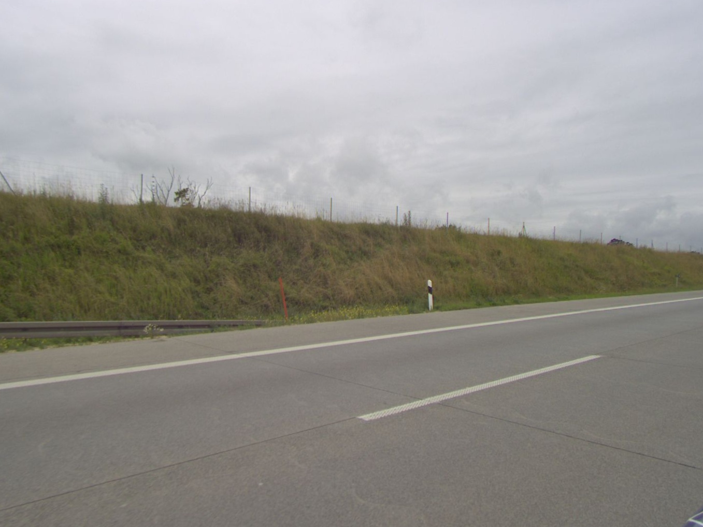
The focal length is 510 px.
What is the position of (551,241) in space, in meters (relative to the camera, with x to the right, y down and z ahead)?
(15.38, -1.65, 42.05)

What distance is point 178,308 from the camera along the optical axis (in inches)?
589

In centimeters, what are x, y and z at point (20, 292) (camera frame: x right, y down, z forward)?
(-863, 72, 1252)

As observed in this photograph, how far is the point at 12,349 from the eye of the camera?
9101 mm

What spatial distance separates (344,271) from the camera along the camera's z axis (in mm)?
21590

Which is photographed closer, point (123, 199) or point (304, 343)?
point (304, 343)

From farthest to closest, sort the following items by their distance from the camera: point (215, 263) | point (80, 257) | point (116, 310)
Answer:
point (215, 263) > point (80, 257) > point (116, 310)

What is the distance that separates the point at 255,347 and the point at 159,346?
1852mm

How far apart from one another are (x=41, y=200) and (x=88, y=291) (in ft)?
14.5

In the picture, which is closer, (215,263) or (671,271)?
(215,263)

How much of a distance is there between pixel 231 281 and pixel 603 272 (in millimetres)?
32944

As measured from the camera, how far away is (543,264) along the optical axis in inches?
1402

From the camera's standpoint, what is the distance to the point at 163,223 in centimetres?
1830

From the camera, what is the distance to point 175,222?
18.5 meters

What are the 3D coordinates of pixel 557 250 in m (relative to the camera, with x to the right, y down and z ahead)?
(14.70, -0.91, 39.18)

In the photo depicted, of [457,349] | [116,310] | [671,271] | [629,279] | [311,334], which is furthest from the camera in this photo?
[671,271]

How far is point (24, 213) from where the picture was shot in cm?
1499

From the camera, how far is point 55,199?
16.4 meters

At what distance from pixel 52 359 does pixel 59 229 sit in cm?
888

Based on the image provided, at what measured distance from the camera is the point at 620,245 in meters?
52.8

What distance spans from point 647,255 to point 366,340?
5329 centimetres

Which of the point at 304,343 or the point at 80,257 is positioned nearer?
the point at 304,343

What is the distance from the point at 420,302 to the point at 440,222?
1377 cm
